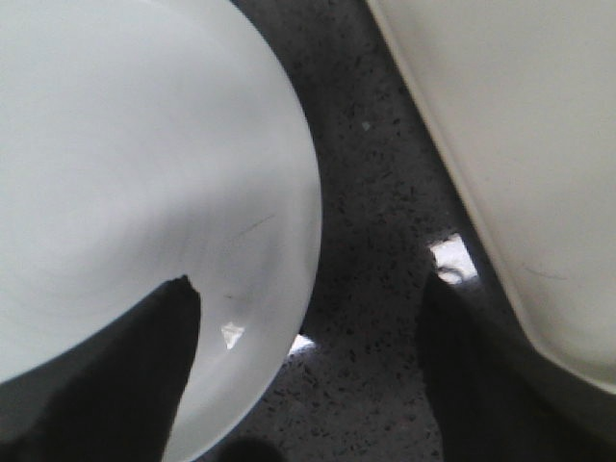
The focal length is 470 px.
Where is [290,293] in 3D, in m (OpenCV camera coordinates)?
(-0.007, 0.029, 0.165)

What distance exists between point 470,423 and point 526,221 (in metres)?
0.09

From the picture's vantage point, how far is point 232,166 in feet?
0.56

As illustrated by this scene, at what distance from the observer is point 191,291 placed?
0.12m

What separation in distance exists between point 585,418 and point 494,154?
0.357 feet

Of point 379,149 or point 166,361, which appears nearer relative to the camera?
point 166,361

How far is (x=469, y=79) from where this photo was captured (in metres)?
0.16

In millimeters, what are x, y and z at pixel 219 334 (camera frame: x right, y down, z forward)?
(-31, 44, 167)

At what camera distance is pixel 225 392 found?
163 mm

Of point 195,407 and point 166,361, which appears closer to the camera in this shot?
point 166,361

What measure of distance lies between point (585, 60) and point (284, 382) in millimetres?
150

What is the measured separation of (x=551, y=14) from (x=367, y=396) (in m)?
0.14

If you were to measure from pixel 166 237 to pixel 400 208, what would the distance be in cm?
8.4

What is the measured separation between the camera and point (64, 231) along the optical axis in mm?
174

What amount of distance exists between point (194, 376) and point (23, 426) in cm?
10.7

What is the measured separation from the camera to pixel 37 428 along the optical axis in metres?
0.06

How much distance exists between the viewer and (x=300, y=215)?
6.51 inches

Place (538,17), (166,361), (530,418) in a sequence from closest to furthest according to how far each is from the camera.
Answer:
(530,418)
(166,361)
(538,17)

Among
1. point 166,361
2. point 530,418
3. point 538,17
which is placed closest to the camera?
point 530,418

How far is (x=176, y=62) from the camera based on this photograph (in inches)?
6.63

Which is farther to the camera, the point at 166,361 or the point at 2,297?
the point at 2,297

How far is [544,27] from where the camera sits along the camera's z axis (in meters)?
0.16

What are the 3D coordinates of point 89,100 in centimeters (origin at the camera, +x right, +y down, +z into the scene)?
(-8.1, -4.0, 17.4)
